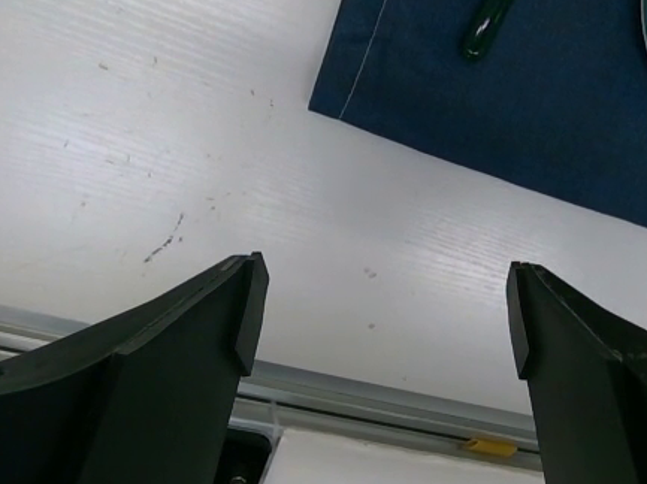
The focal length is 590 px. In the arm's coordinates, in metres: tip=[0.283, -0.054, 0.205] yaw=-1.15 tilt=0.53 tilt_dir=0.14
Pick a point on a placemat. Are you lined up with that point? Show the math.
Placemat: at (564, 115)
Spot straight below the gripper: (342, 112)
Error right in the picture ≈ 0.130 m
Error up in the picture ≈ -0.006 m
Picture right, in the arm's axes = (cos(yaw), sin(yaw)) = (cos(-1.15), sin(-1.15)) = (0.408, -0.913)
Picture up, in the arm's axes = (-sin(yaw), cos(yaw)) = (0.913, 0.408)
Move = error right · picture right + error up · picture up = 0.130 · (0.408, -0.913) + (-0.006) · (0.913, 0.408) = (0.048, -0.121) m
Goal = tip + move = (0.283, -0.054) + (0.048, -0.121) = (0.331, -0.175) m
Distance to move = √(0.048² + (-0.121)²) = 0.130 m
Lined up (within 0.02 m)? 0.130 ≥ 0.02, so no
